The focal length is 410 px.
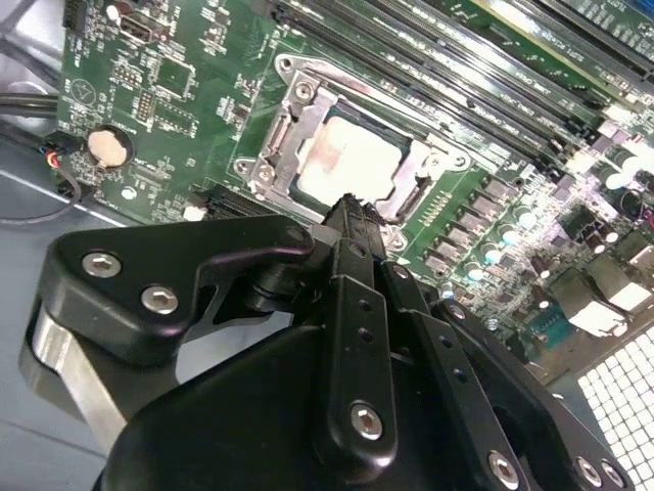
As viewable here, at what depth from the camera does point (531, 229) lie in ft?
0.70

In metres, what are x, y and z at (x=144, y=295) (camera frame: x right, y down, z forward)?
(-0.031, 0.009, 0.069)

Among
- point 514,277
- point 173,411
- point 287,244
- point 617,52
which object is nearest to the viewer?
point 173,411

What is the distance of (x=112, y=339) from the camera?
66 mm

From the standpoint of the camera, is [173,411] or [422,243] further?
[422,243]

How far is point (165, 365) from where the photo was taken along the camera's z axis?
0.232 ft

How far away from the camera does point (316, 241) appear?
120 mm

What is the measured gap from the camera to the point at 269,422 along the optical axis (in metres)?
0.06

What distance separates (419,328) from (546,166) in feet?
0.43

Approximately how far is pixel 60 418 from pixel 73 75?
15.4 centimetres

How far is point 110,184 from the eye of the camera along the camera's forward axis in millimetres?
224

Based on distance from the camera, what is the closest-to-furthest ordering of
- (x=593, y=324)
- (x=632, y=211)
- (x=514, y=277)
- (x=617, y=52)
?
(x=617, y=52), (x=632, y=211), (x=593, y=324), (x=514, y=277)

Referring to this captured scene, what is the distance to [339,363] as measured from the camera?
0.07 meters

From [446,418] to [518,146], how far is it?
0.506 ft

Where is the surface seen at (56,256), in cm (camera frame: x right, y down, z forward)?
(-4.4, 0.2, 6.7)

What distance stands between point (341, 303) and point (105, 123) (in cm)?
18.0

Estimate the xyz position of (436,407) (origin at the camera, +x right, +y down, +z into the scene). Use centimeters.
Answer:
(2.1, 3.1, 7.7)

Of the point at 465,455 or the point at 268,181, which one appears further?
the point at 268,181

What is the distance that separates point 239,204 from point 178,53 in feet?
0.25

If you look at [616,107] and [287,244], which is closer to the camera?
[287,244]

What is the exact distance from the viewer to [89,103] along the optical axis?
20.0 centimetres

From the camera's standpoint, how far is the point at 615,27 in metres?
0.16

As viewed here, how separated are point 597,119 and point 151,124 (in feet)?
0.68
